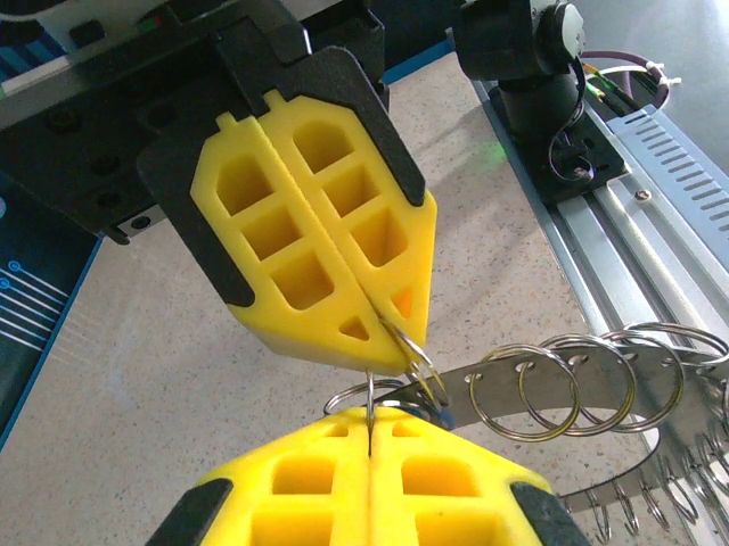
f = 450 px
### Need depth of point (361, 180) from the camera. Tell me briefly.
Around 3.8 inches.

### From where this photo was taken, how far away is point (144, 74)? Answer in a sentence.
It's about 3.6 inches away.

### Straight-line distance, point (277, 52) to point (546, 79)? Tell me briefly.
Around 13.2 inches.

